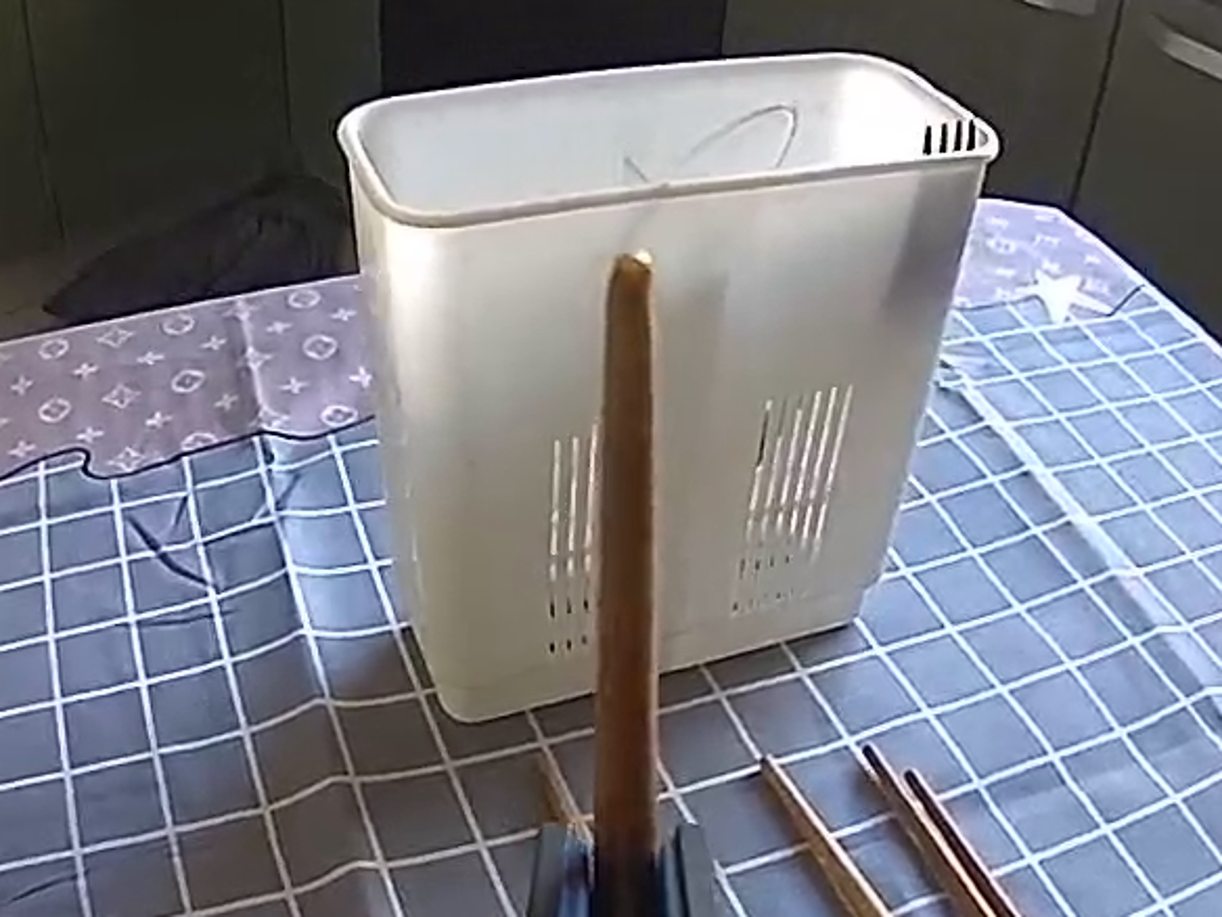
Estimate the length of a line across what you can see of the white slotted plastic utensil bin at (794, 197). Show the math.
True size ≈ 16.0 cm
Opposite edges: (658, 68), (731, 652)
Apparent size = √((731 - 658)² + (652 - 68)²) = 589 px
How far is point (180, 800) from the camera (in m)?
0.325
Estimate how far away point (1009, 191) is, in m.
1.005
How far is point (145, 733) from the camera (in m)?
0.341
